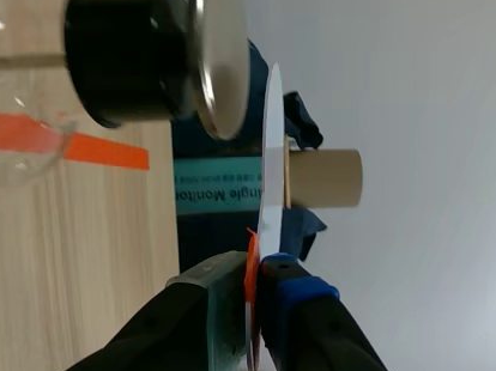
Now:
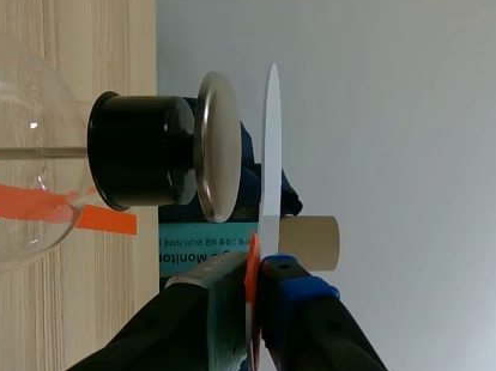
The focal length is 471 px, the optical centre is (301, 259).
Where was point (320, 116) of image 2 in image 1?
[342, 43]
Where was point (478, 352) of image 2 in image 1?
out of view
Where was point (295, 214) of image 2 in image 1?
[315, 148]
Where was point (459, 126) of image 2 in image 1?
[493, 50]
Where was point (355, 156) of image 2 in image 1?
[379, 86]
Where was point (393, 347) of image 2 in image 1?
[416, 286]
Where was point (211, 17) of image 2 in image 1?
out of view
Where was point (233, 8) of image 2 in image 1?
out of view
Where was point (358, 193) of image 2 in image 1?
[383, 126]
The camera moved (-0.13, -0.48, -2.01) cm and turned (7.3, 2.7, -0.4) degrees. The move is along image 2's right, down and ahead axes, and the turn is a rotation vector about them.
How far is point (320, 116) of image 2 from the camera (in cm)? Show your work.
Same point in image 1: (342, 43)
Lens distortion: small
Without the rotation = (342, 43) rotated by (-7.3, -2.7, 0.4) degrees = (319, 113)
Disparity in y = 113 - 116 = -3 px, too small to triangulate
Estimated depth: about 104.2 cm
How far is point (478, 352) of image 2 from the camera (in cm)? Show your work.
Same point in image 1: out of view, so can't triangulate
Estimated depth: about 158.1 cm
